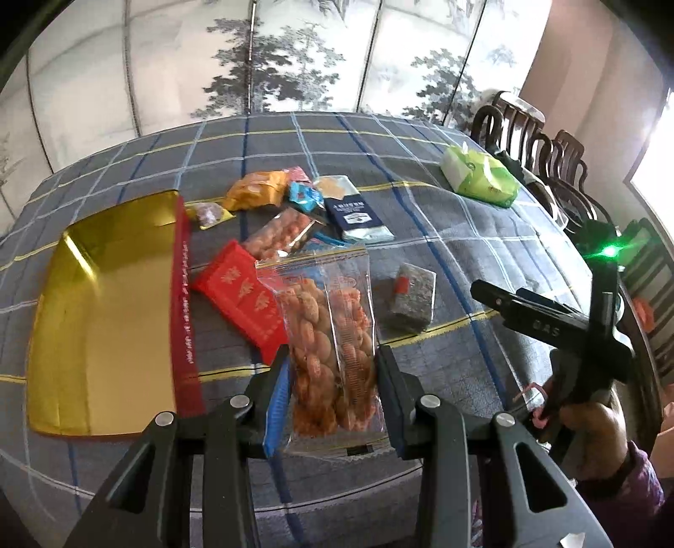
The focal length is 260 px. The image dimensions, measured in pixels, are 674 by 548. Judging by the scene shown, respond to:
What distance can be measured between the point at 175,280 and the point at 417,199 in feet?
1.043

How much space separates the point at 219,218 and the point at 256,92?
2.796ft

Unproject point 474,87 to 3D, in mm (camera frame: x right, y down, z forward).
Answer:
(721, -1041, 905)

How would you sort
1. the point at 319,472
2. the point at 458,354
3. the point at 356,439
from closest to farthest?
the point at 356,439 → the point at 319,472 → the point at 458,354

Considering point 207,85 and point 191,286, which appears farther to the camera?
point 207,85

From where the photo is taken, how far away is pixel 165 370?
17.1 centimetres

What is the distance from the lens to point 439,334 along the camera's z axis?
22.7cm

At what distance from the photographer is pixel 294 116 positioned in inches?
19.48

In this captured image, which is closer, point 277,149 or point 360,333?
point 360,333

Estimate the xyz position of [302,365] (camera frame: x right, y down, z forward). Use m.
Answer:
(-0.015, 0.034, 0.108)

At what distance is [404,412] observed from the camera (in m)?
0.072

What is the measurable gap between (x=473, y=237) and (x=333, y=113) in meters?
0.460

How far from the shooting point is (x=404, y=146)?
0.467m

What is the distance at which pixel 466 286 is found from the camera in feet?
0.871

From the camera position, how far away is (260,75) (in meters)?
0.699

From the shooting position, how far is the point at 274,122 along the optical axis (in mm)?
461

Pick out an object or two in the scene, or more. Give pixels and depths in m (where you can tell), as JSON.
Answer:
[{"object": "gold tray", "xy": [101, 304]}, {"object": "checked desk", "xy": [442, 236], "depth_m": 0.307}]

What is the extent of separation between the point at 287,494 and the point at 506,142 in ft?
5.701
